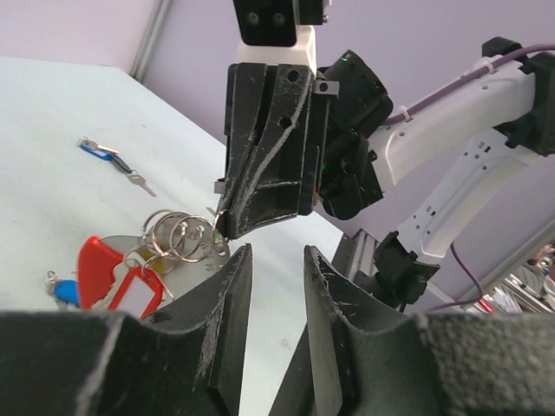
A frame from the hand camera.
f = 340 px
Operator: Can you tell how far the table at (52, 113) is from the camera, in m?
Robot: 0.542 m
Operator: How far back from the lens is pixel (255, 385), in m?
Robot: 0.361 m
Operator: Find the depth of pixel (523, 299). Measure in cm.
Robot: 111.9 cm
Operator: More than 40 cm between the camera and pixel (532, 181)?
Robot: Yes
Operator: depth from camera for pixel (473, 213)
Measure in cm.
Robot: 44.4 cm
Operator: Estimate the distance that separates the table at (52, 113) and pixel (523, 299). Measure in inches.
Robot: 54.7 in
